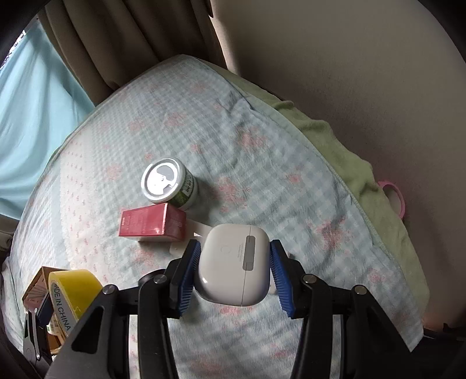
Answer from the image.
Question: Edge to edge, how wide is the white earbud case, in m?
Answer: 0.04 metres

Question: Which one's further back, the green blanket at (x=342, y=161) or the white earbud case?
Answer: the green blanket

